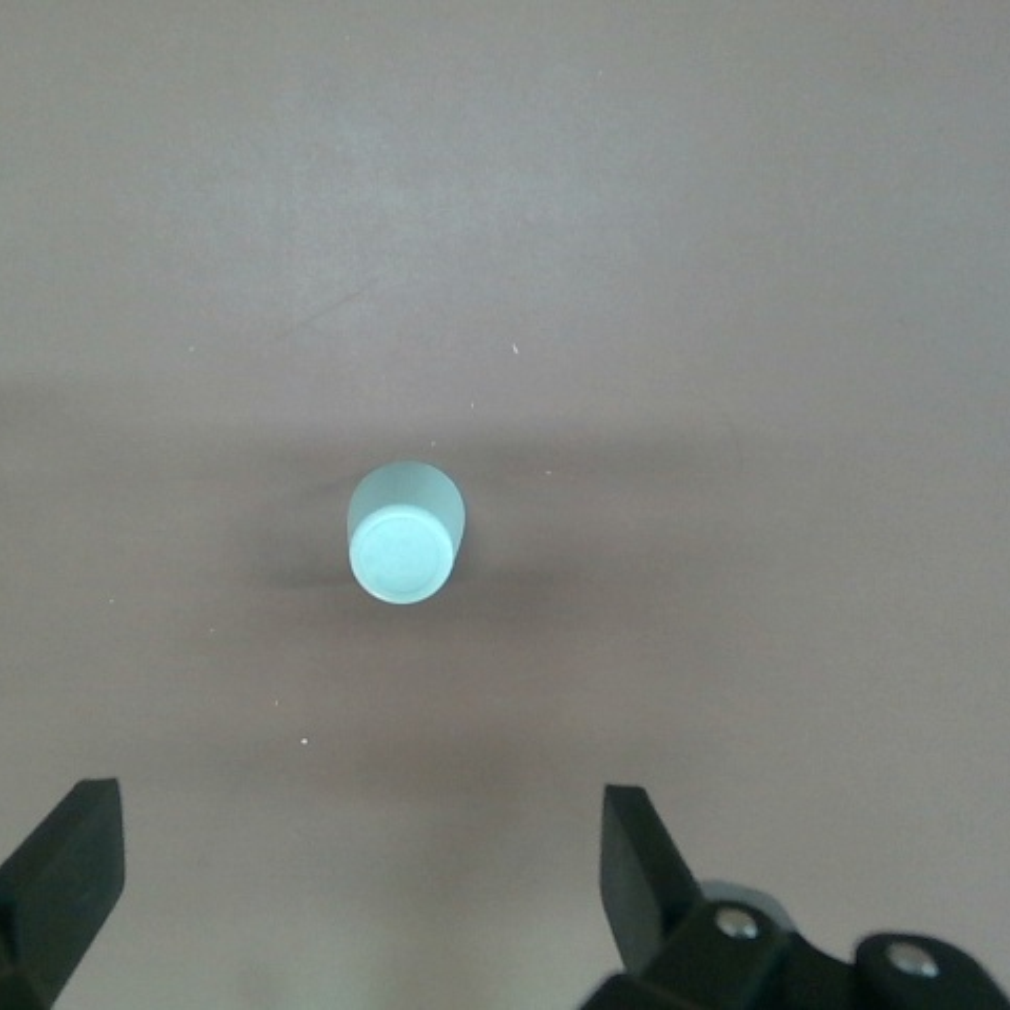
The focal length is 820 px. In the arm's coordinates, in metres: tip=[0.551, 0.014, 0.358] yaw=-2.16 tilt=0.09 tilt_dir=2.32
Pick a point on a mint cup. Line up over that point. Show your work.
Mint cup: at (409, 533)
Going straight down, the gripper lands at: (408, 516)
Error right in the picture ≈ 0.000 m
Error up in the picture ≈ -0.009 m
Picture right, in the arm's axes = (cos(yaw), sin(yaw)) = (cos(-2.16), sin(-2.16)) = (-0.556, -0.831)
Picture up, in the arm's axes = (-sin(yaw), cos(yaw)) = (0.831, -0.556)
Move = error right × picture right + error up × picture up = 0.000 × (-0.556, -0.831) + (-0.009) × (0.831, -0.556) = (-0.007, 0.005) m
Goal = tip + move = (0.551, 0.014) + (-0.007, 0.005) = (0.544, 0.019) m
Length of the move = √((-0.007)² + 0.005²) = 0.009 m
Already lined up (within 0.02 m)? 0.009 < 0.02, so yes
